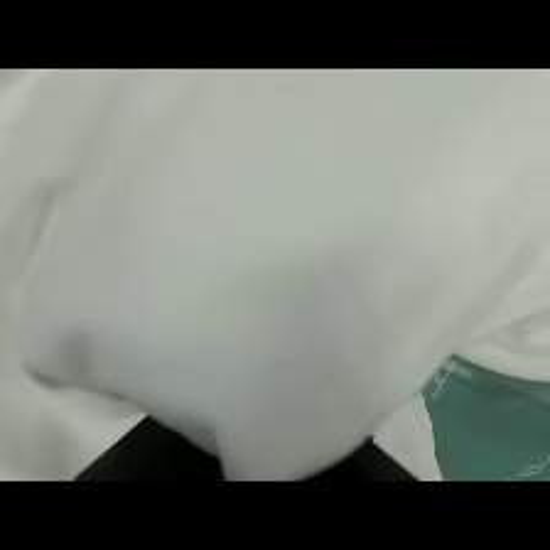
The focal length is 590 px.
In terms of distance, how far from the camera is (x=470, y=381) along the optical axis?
1.017 feet

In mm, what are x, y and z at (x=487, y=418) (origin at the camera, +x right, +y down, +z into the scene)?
(130, 75, 331)

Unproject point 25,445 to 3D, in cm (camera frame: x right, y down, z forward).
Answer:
(-8.3, 5.8, 21.3)

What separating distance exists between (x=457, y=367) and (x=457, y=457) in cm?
6.8

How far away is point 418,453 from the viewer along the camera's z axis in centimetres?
31.3

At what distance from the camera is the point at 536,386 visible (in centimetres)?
34.0

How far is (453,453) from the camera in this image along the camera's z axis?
33.0 centimetres

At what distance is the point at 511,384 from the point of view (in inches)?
12.90

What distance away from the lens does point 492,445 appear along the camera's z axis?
0.344m

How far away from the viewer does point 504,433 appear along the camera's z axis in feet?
1.130

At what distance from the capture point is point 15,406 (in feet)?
0.672

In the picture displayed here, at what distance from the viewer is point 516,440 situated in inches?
13.91

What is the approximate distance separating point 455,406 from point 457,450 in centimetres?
3.4

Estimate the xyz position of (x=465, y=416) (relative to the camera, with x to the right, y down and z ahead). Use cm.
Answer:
(11.4, 7.2, 32.1)
